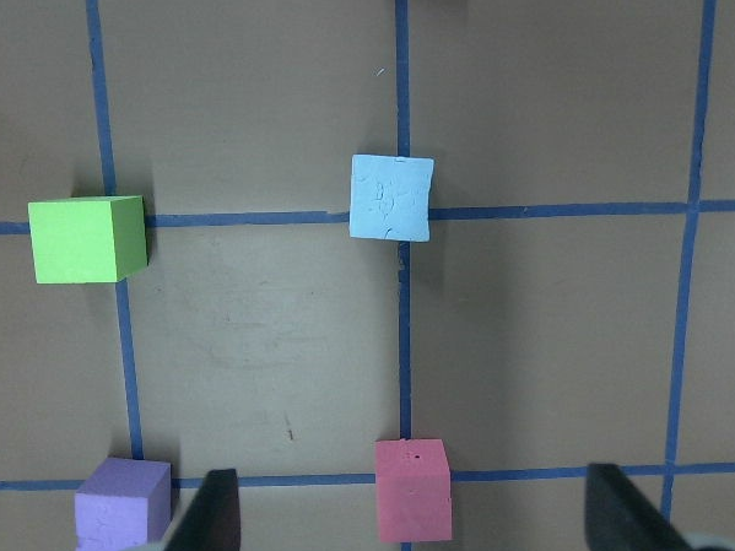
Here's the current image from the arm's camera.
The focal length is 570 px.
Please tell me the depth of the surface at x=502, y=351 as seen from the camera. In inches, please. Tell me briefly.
About 19.6in from the camera.

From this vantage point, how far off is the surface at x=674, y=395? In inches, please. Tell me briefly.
Around 20.0in.

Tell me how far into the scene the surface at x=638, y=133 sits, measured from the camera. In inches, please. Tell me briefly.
I'd estimate 18.3in.

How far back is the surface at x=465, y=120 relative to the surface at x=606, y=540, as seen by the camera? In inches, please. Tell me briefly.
Just about 12.9in.

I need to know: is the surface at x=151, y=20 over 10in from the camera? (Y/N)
Y.

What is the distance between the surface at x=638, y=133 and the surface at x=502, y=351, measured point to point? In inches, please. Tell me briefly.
Somewhere around 8.3in.

